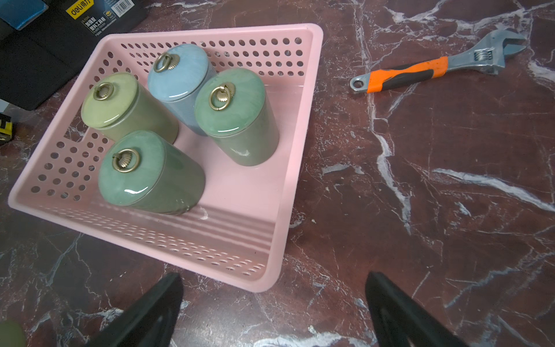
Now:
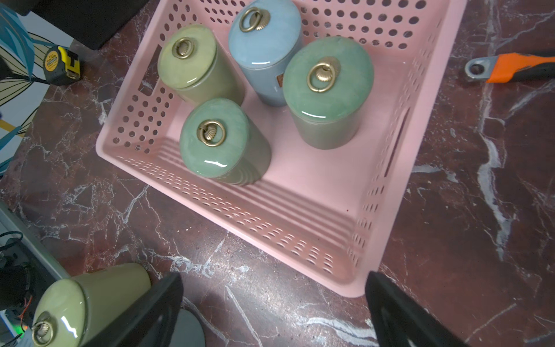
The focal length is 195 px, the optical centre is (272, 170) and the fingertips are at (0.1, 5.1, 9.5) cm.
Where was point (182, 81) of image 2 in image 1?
[104, 120]
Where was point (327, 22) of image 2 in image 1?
[239, 61]
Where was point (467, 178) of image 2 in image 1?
[370, 169]
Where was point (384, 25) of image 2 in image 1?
[280, 59]
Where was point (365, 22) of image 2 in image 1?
[266, 58]
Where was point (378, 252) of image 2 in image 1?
[281, 243]
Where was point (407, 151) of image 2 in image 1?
[296, 146]
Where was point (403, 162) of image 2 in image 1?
[294, 156]
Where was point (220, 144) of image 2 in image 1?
[135, 170]
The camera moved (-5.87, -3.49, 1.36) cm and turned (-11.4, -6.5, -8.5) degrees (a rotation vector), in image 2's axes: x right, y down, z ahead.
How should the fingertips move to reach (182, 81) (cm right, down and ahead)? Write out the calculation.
In image 1: (104, 120)
Lens distortion: small
Corrected for the turn = (104, 120) rotated by (11.4, 6.5, 8.5) degrees = (139, 59)
Disparity in x = 139 - 182 = -43 px
Pixels from centre = 139 - 272 = -133 px
Depth = (focal length * move right - pixels from centre * move ahead) / disparity = (195 * (-5.87) - (-133) * 1.36) / (-43) = (-1144.65 - (-180.88)) / (-43) = -963.77 / (-43) = 22.4 cm
Right of the camera ~ -10.3 cm
Down from the camera ~ -9.5 cm
From the fingertips = (right, down, depth) - fingertips = (-10.3, -9.5, 22.4) - (0.1, 5.1, 9.5) = (-10.4, -14.6, 12.9) cm
Between the fingers? no
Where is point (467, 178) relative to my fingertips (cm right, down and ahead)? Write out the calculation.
In image 1: (370, 169)
Lens distortion: small
Corrected for the turn = (370, 169) rotated by (11.4, 6.5, 8.5) degrees = (403, 146)
Disparity in x = 403 - 467 = -64 px
Pixels from centre = 403 - 272 = 131 px
Depth = (focal length * move right - pixels from centre * move ahead) / disparity = (195 * (-5.87) - 131 * 1.36) / (-64) = (-1144.65 - 178.16) / (-64) = -1322.81 / (-64) = 20.7 cm
Right of the camera = (x - centre x) * depth / focal length = (467 - 272) * 20.7 / 195 = 20.7 cm
Down from the camera = (y - centre y) * depth / focal length = (178 - 170) * 20.7 / 195 = 0.8 cm
From the fingertips = (right, down, depth) - fingertips = (20.7, 0.8, 20.7) - (0.1, 5.1, 9.5) = (20.6, -4.3, 11.2) cm
Between the fingers? no
